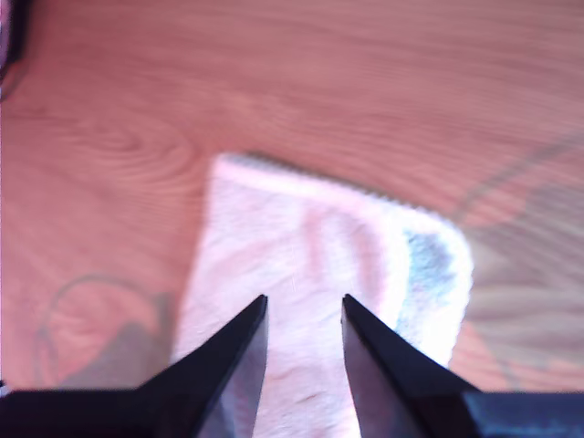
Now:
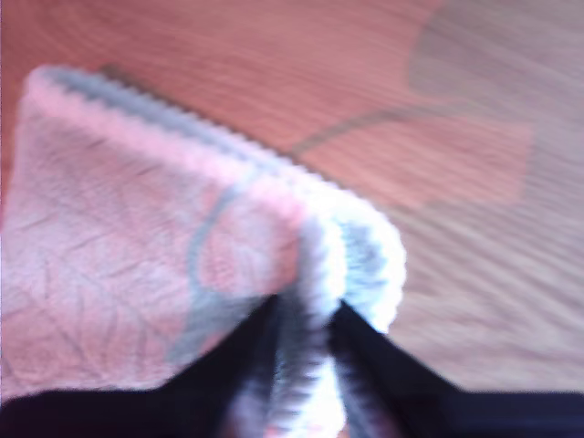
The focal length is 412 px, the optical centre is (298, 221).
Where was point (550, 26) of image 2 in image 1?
out of view
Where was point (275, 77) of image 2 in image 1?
[402, 123]
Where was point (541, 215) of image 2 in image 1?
out of view
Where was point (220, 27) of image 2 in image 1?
[362, 95]
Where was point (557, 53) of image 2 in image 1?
out of view
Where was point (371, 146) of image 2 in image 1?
[482, 165]
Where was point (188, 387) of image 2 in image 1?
on the gripper
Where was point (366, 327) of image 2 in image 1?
on the gripper
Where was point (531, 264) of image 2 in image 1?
out of view
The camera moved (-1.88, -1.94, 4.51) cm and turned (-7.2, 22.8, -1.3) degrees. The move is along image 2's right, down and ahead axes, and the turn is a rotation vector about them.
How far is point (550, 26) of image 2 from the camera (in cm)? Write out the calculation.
Same point in image 1: out of view, so can't triangulate
Depth ≈ 11.9 cm
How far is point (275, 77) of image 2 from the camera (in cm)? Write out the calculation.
Same point in image 1: (402, 123)
Lens distortion: small
Corrected for the turn = (402, 123) rotated by (7.2, -22.8, 1.3) degrees = (239, 69)
Disparity in x = 239 − 275 = -36 px
Pixels from centre = 239 − 298 = -59 px
Depth = (focal length × move right − pixels from centre × move ahead) / disparity = (412 × (-1.88) − (-59) × 4.51) / (-36) = (-774.56 − (-266.09)) / (-36) = -508.47 / (-36) = 14.1 cm
